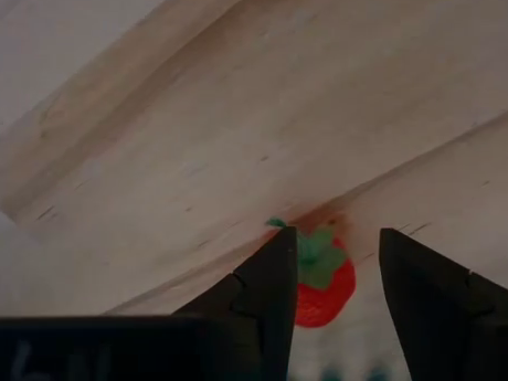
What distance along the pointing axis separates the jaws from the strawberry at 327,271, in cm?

1.6

